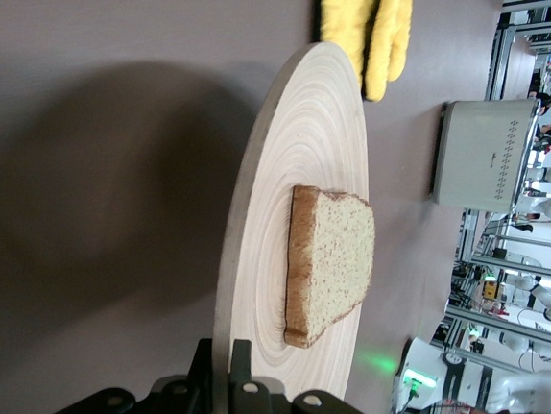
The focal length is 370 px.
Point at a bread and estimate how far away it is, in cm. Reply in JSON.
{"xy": [335, 259], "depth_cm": 25.5}
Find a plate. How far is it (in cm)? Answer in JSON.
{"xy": [310, 125], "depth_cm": 22.7}
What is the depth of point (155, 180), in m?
0.238
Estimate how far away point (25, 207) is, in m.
0.179
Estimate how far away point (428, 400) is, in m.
1.021
